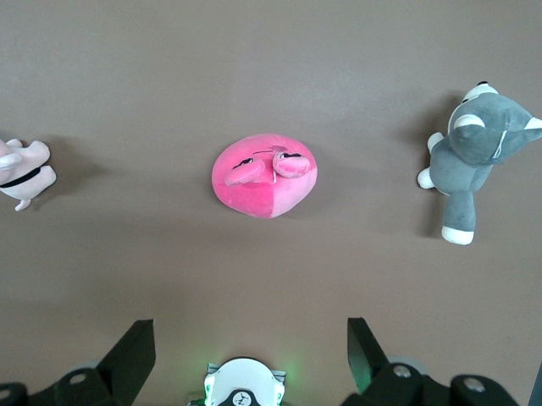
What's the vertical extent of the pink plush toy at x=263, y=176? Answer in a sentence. As it sits, the pink plush toy at x=263, y=176 is 0.172m tall.
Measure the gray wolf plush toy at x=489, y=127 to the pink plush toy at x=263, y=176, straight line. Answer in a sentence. The Euclidean distance from the gray wolf plush toy at x=489, y=127 to the pink plush toy at x=263, y=176 measures 0.355m.
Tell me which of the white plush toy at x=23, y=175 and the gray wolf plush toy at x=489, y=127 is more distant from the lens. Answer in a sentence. Ranking the white plush toy at x=23, y=175 and the gray wolf plush toy at x=489, y=127 by depth, the farther comes out as the white plush toy.
